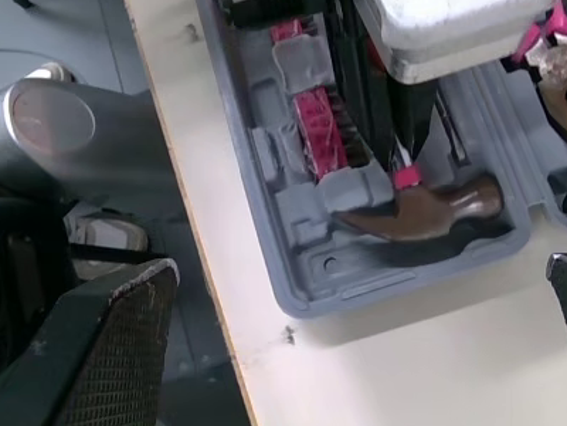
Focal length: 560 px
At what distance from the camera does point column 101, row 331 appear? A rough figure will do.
7 centimetres.

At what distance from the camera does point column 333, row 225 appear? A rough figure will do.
27 centimetres.

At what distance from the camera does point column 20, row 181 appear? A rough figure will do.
40 centimetres.

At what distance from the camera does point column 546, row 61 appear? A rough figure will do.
26 centimetres.

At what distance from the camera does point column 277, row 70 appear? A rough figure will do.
29 centimetres.

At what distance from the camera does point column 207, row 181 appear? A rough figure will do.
30 centimetres.

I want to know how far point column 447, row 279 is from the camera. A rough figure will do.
24 centimetres.

